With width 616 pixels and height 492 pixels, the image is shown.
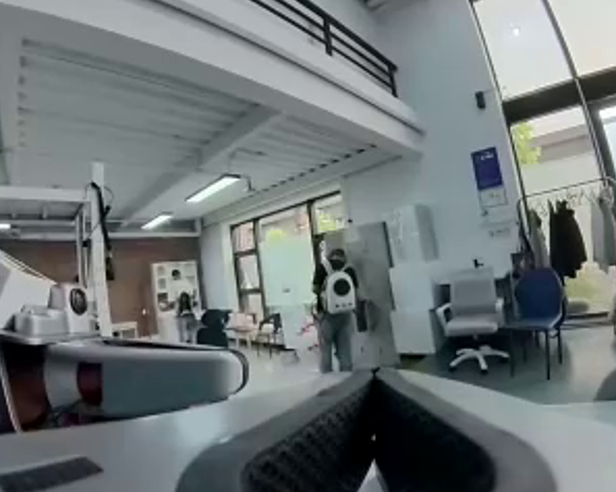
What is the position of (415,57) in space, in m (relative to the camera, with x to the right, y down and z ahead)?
(1.354, -2.514, 3.525)

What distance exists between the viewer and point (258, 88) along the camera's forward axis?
2.06 m

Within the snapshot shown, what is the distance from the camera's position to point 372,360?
12.131 feet

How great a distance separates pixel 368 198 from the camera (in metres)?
4.12

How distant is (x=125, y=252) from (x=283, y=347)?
10.836 ft

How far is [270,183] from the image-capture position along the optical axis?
16.685 feet

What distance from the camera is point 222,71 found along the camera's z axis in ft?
6.05

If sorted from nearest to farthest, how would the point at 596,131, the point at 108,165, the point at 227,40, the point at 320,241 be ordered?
1. the point at 227,40
2. the point at 596,131
3. the point at 108,165
4. the point at 320,241

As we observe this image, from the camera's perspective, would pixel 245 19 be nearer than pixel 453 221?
Yes

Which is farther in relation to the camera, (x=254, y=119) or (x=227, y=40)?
(x=254, y=119)

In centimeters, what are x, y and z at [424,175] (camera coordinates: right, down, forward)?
(139.8, -85.6, 354.6)

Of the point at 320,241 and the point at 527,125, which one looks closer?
the point at 527,125

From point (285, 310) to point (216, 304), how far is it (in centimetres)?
144.4

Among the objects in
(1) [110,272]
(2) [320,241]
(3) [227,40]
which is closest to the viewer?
(1) [110,272]

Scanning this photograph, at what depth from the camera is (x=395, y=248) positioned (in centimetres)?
352.4

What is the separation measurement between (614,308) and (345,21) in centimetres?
440.0

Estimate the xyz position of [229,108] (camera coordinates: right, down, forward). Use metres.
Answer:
(-0.747, -1.218, 2.703)

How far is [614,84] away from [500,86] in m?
1.36

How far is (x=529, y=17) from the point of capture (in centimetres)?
265.6

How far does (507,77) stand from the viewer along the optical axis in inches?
116.46

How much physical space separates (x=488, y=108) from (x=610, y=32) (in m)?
1.83

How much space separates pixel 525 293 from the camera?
232.1 centimetres

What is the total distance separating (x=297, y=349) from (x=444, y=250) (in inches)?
105.41
